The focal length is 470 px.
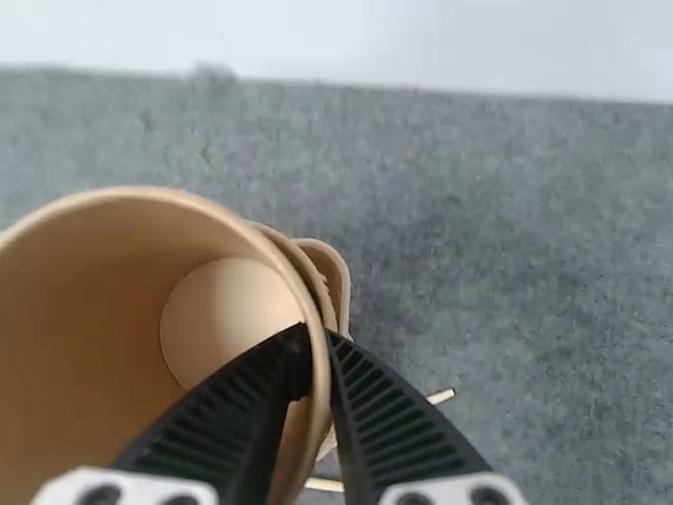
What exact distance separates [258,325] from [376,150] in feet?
0.721

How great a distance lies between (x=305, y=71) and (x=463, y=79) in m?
0.131

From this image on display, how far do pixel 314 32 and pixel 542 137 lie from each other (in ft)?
0.630

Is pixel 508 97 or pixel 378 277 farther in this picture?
pixel 508 97

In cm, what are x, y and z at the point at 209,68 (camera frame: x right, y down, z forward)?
(-11.5, -15.5, 40.0)

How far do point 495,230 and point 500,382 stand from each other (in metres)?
0.105

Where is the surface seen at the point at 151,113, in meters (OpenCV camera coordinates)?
(-0.159, -0.114, 0.389)

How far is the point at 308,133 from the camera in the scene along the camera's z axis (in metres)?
0.375

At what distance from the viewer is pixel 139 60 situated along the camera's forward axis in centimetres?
40.1

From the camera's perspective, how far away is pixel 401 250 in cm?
33.7

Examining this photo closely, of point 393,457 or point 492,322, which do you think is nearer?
point 393,457

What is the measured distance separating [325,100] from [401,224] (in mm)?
125

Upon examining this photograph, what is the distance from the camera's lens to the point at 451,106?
14.82 inches

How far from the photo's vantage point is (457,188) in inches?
13.81

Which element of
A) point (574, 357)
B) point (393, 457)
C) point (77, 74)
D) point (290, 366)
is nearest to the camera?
point (393, 457)

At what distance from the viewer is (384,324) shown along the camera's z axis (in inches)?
12.55

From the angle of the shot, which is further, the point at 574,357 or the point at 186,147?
the point at 186,147

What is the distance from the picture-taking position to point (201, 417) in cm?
9.1

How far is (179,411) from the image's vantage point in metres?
0.091

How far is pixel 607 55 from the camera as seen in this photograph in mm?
362

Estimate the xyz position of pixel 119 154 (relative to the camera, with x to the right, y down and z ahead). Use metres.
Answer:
(-0.180, -0.079, 0.377)

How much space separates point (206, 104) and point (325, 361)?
1.081ft

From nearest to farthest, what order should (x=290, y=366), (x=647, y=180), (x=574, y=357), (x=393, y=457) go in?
1. (x=393, y=457)
2. (x=290, y=366)
3. (x=574, y=357)
4. (x=647, y=180)
